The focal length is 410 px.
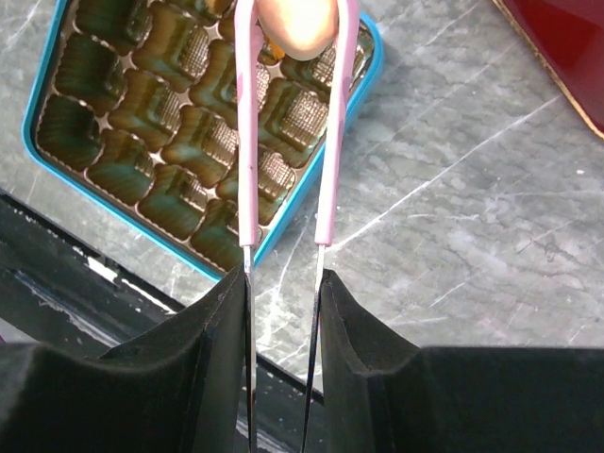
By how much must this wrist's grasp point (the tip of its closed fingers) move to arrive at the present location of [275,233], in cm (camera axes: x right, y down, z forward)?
(-1.1, -1.3, 11.0)

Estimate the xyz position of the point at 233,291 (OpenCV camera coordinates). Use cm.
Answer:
(-1.9, 1.8, 11.4)

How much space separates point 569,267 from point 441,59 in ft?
0.538

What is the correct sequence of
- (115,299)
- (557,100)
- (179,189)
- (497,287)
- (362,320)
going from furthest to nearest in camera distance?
(115,299) > (179,189) > (497,287) > (557,100) > (362,320)

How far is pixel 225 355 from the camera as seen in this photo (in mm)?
90

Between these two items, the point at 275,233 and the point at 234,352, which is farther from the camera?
the point at 275,233

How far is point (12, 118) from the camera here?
338mm

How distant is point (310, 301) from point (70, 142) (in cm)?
21.9

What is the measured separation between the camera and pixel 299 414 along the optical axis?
1.178ft

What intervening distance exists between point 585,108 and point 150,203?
0.288 meters

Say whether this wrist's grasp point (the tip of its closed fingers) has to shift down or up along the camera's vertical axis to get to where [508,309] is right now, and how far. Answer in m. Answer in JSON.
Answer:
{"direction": "down", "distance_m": 0.041}

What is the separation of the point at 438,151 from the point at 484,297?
112mm

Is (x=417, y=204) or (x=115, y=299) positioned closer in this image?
(x=417, y=204)

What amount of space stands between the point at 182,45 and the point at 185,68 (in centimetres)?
1.4

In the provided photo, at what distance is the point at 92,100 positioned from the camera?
0.283 m

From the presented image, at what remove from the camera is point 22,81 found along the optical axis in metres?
0.326

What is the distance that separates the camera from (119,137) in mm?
289

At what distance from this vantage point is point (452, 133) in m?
0.268

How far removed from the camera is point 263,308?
0.337 metres

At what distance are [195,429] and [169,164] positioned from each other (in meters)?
0.227

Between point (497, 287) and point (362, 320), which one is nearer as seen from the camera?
point (362, 320)

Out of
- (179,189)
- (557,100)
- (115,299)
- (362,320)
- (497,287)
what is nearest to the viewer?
(362,320)

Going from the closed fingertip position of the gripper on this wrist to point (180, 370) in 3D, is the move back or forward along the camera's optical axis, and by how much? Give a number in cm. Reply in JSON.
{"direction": "back", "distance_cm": 9.0}

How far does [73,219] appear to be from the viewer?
35.4 cm

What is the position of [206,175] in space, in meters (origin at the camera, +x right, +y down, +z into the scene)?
(-0.066, -0.035, 0.281)

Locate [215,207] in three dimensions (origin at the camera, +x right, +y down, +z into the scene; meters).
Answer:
(-0.060, -0.013, 0.282)

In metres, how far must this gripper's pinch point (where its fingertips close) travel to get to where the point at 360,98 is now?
0.129
